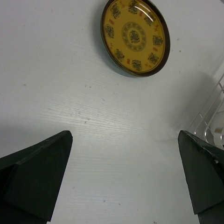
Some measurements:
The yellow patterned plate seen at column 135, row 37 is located 24.2 cm from the end effector's fingertips.
